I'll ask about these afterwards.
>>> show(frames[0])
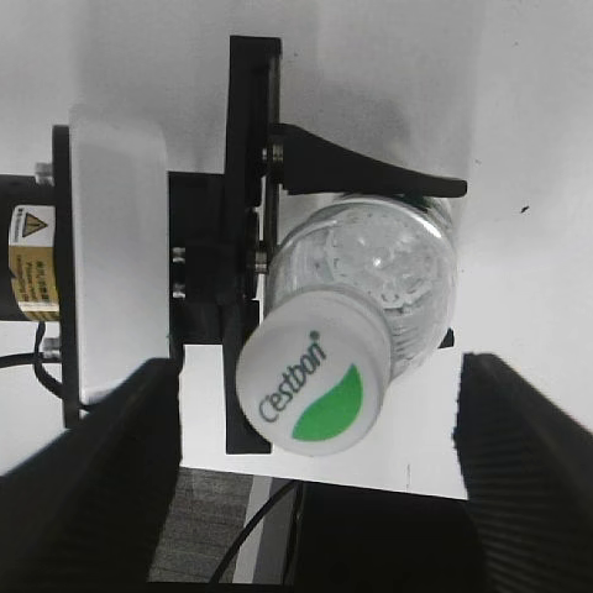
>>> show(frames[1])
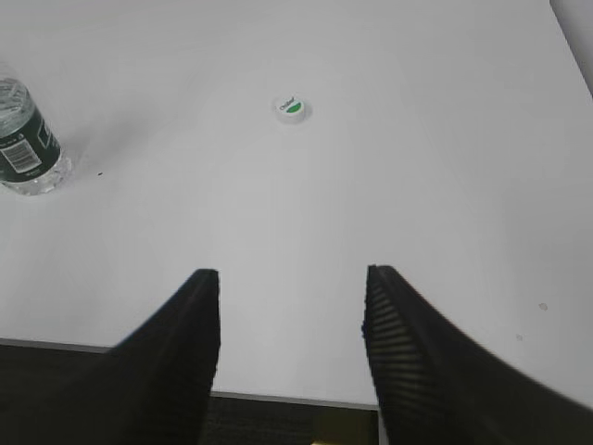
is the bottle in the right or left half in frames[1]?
left
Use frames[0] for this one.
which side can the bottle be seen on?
right
